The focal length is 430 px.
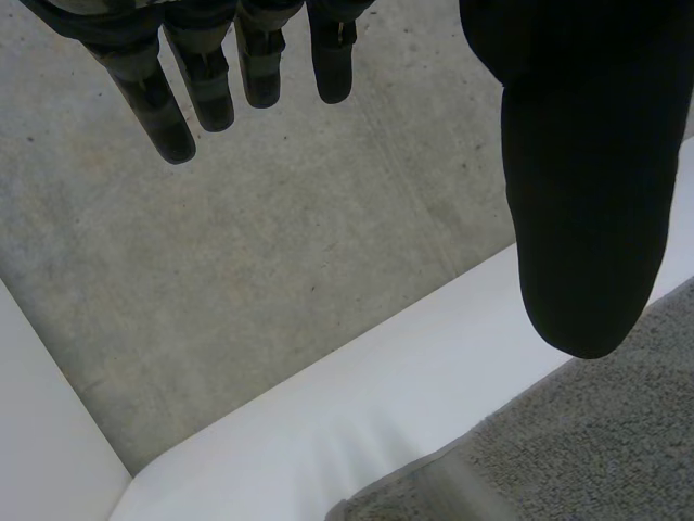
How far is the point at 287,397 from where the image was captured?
58.3 cm

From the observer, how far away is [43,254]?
0.581 m

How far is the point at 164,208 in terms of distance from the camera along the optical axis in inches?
23.85

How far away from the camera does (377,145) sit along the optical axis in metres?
0.659

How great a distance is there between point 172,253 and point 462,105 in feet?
1.646

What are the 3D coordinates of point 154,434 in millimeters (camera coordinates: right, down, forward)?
(-282, 248, 615)

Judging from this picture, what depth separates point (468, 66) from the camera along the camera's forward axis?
2.232 feet

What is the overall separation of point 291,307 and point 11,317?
36.3 cm

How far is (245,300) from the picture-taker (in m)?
0.632

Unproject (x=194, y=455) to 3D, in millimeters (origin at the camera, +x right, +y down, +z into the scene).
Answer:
(-200, 250, 552)

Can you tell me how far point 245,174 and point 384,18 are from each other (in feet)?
1.058

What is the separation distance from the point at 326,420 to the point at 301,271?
24.0 centimetres

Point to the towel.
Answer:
[586,445]

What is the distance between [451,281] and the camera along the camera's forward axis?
687 mm

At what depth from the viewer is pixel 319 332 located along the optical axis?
653 mm
